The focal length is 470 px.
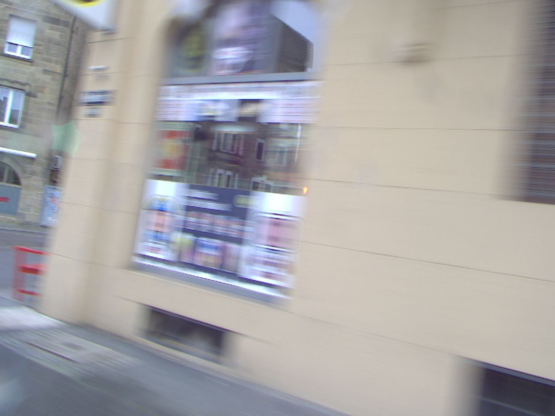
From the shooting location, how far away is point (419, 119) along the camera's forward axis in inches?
148

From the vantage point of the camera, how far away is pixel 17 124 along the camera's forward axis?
78.5ft

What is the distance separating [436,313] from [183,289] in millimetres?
2489

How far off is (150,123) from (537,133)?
3.92 meters

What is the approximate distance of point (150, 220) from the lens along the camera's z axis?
210 inches

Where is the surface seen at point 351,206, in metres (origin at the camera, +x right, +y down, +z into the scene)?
(0.62, -0.01, 3.95)

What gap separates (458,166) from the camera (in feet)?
11.6

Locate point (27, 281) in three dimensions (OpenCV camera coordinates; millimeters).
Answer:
(-3946, 1118, 7327)

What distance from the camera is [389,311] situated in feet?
12.0

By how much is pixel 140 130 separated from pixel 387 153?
115 inches

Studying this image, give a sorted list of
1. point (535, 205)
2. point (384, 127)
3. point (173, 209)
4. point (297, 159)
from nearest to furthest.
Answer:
point (535, 205)
point (384, 127)
point (297, 159)
point (173, 209)

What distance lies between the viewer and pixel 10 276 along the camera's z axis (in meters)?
7.57

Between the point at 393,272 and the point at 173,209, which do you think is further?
the point at 173,209

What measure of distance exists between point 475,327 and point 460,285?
0.98 feet

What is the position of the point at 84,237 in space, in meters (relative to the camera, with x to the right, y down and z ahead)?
(-2.21, 0.32, 5.35)

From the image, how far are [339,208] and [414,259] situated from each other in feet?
2.49

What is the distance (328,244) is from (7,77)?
2509cm

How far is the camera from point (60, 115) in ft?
83.3

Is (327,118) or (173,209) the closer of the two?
(327,118)

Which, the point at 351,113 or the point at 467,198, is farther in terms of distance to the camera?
the point at 351,113

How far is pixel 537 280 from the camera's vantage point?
3.22 m

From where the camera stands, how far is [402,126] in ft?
12.6

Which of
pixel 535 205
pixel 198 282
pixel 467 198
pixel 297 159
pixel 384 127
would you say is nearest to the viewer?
pixel 535 205
